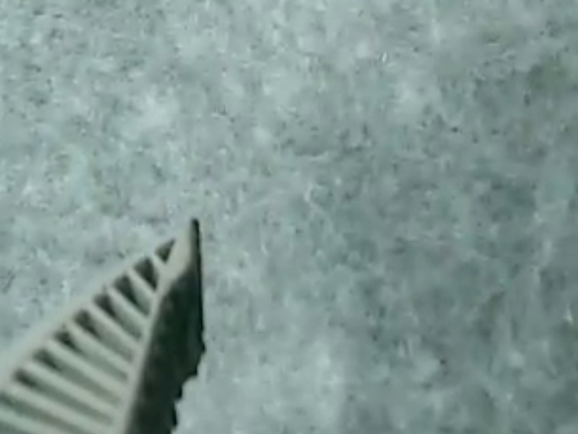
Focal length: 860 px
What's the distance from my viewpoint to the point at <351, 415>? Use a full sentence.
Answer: The distance between the lens and the point at <351, 415> is 17.6 cm.
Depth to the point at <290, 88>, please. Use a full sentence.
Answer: Relative to the camera, the point at <290, 88> sits at a depth of 17.6 cm.
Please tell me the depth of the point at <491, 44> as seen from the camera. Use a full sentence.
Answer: The point at <491, 44> is at a depth of 17.6 cm.
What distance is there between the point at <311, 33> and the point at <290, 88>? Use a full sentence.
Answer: The point at <311, 33> and the point at <290, 88> sit about 1.2 cm from each other.
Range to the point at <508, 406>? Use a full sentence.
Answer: The range from the camera to the point at <508, 406> is 17.6 cm.
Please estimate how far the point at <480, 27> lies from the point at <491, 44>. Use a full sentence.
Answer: As the crow flies, the point at <480, 27> to the point at <491, 44> is 0.4 cm.
